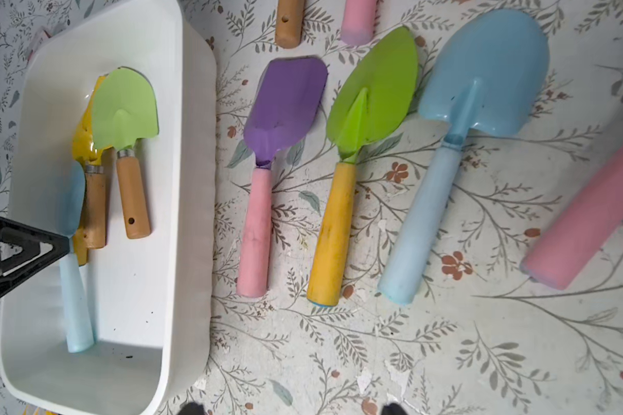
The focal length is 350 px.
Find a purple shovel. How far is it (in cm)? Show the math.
Position in the image: (291, 87)
Edge pixels: (239, 265), (298, 58)
Apparent size = √((298 - 239)² + (265 - 58)²) = 215 px
True size ≈ 17.8 cm
Distance = focal length × true size / apparent size = 350 × 17.8 / 215 = 29.0 cm
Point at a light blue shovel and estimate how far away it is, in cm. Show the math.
Position in the image: (493, 61)
Edge pixels: (391, 300), (516, 10)
Apparent size = √((516 - 391)² + (300 - 10)²) = 316 px
True size ≈ 20.3 cm
Distance = focal length × true size / apparent size = 350 × 20.3 / 316 = 22.5 cm
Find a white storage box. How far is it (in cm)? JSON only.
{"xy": [147, 277], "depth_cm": 36.7}
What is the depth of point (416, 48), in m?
0.270
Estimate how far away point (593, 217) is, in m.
0.191
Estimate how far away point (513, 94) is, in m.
0.220
